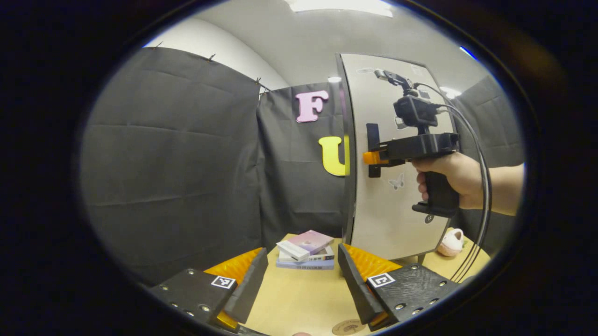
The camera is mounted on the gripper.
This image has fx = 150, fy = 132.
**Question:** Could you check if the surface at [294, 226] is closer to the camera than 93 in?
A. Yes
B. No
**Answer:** A. Yes

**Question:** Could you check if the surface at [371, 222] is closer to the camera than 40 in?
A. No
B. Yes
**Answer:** B. Yes

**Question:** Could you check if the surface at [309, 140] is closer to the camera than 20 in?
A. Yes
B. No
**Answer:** B. No

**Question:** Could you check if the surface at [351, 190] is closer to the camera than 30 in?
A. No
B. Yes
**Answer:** B. Yes

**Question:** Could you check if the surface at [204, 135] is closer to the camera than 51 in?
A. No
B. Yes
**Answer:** B. Yes

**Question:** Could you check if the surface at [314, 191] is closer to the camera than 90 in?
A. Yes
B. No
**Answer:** A. Yes

